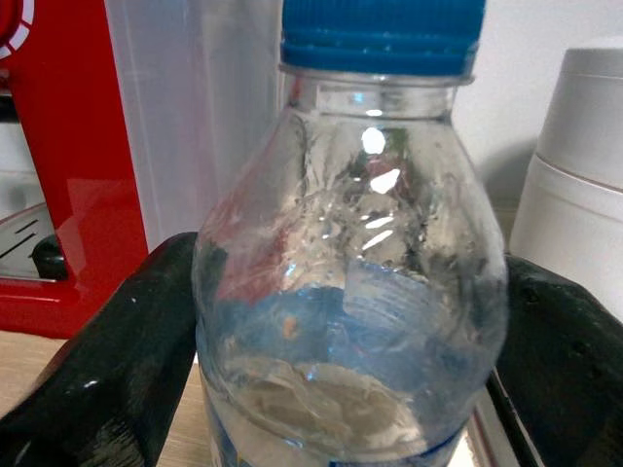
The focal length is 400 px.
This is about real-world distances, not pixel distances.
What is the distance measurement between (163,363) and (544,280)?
0.070 meters

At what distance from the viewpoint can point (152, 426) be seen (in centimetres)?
6.3

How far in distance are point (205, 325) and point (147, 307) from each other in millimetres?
14

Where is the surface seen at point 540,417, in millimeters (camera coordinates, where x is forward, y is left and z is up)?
(69, -40, -33)

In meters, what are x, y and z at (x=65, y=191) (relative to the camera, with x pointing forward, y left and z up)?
(0.209, 0.131, 0.020)

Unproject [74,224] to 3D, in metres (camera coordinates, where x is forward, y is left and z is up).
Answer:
(0.218, 0.132, 0.002)

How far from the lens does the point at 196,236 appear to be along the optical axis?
84mm

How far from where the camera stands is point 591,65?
215 millimetres

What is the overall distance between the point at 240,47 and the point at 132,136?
85mm

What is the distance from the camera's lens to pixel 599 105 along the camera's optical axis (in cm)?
21.1

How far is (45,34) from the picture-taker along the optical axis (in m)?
0.173

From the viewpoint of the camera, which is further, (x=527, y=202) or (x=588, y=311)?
(x=527, y=202)

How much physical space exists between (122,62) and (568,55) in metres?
0.245

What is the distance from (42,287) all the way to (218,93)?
17.1cm

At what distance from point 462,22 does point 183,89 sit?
0.172 metres

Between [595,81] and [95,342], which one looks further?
[595,81]

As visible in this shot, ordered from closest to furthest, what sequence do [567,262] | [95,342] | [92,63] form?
[95,342] → [92,63] → [567,262]

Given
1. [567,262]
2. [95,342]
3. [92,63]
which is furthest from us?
[567,262]

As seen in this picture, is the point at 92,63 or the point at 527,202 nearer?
the point at 92,63

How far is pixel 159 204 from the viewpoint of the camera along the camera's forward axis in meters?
0.214

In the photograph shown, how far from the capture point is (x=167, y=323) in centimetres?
6.6

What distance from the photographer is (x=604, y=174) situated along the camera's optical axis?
211mm

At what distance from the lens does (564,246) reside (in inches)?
9.15
